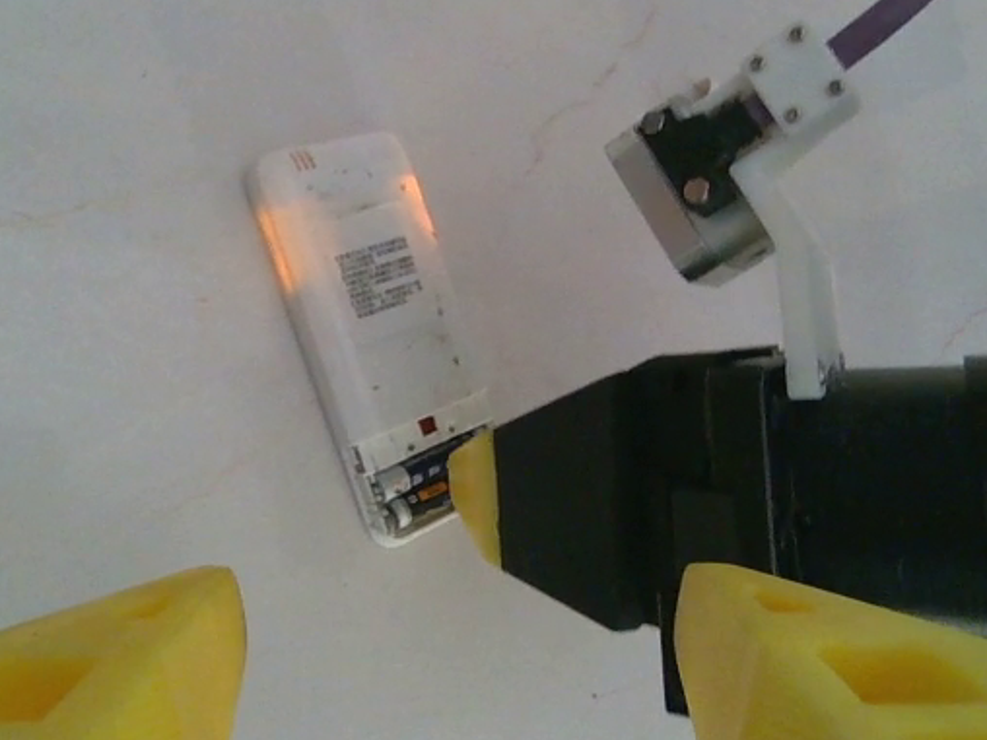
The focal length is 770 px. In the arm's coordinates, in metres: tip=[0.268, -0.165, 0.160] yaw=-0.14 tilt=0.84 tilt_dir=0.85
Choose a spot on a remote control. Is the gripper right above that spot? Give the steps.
Remote control: pixel (379, 311)
Spot straight below the gripper: (192, 541)
Offset right in the image ≈ 0.048 m
Offset up in the image ≈ 0.068 m
Image right, in the arm's axes = (cos(yaw), sin(yaw)) = (cos(-0.14), sin(-0.14)) = (0.990, -0.140)
Image up, in the arm's axes = (-sin(yaw), cos(yaw)) = (0.140, 0.990)
Move = offset right × image right + offset up × image up = 0.048 × (0.990, -0.140) + 0.068 × (0.140, 0.990) = (0.057, 0.061) m
Target = tip + move = (0.268, -0.165) + (0.057, 0.061) = (0.325, -0.104) m
Distance to move = √(0.057² + 0.061²) = 0.083 m
Lined up (within 0.02 m)? 0.083 ≥ 0.02, so no
